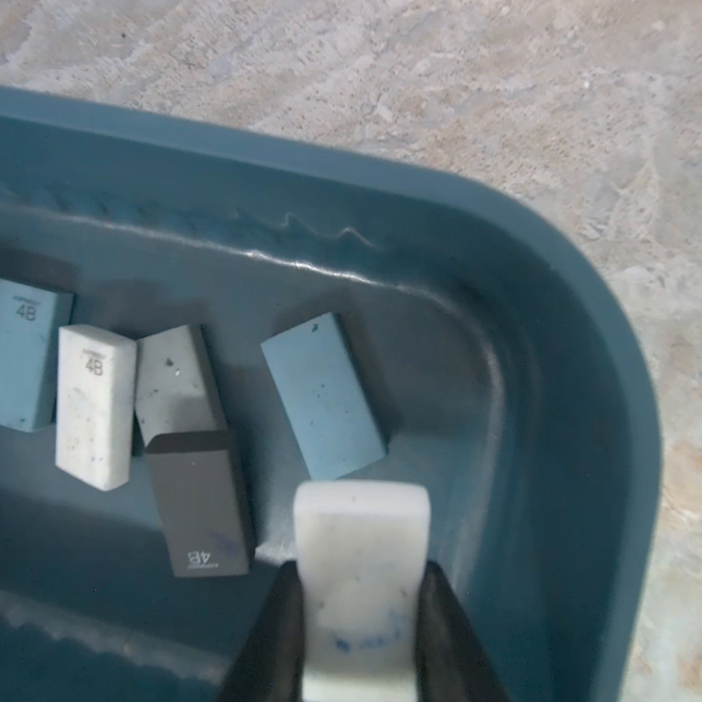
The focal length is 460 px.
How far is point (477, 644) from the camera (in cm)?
7.1
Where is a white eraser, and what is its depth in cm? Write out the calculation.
Pixel: (98, 356)
Opposite edges: (92, 485), (98, 328)
Span in pixels = sqrt((98 - 92)^2 + (485 - 328)^2) = 157 px
Actual span ≈ 4.6 cm
Depth = focal length * actual span / span in pixels = 460 * 4.6 / 157 = 13.5 cm
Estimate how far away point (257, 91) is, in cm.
15.0
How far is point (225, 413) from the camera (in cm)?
15.2
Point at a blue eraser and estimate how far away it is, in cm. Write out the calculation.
Pixel: (328, 410)
Opposite edges: (286, 413), (360, 385)
Span in pixels = sqrt((360 - 286)^2 + (413 - 385)^2) = 79 px
Actual span ≈ 2.4 cm
Depth = focal length * actual span / span in pixels = 460 * 2.4 / 79 = 14.0 cm
